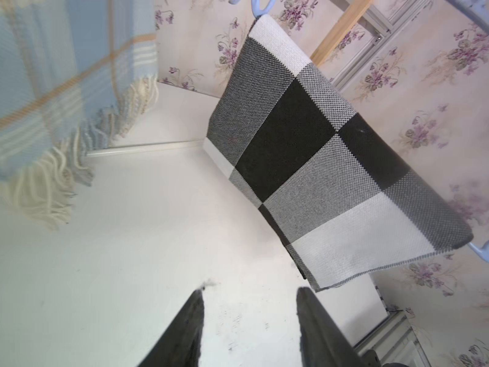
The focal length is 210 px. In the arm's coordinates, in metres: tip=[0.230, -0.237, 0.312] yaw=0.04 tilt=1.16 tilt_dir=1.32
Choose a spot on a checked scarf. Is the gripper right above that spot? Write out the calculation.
Checked scarf: at (313, 152)
Spot straight below the gripper: (144, 321)
Offset right in the picture ~ 0.092 m
Offset up in the picture ~ 0.142 m
Picture right, in the arm's axes = (cos(yaw), sin(yaw)) = (cos(0.04), sin(0.04)) = (0.999, 0.040)
Picture up, in the arm's axes = (-sin(yaw), cos(yaw)) = (-0.040, 0.999)
Move = offset right * picture right + offset up * picture up = 0.092 * (0.999, 0.040) + 0.142 * (-0.040, 0.999) = (0.086, 0.146) m
New position = tip + move = (0.230, -0.237) + (0.086, 0.146) = (0.316, -0.091) m
Distance to move = sqrt(0.086**2 + 0.146**2) = 0.169 m
Lined up (within 0.02 m)? 0.169 >= 0.02, so no
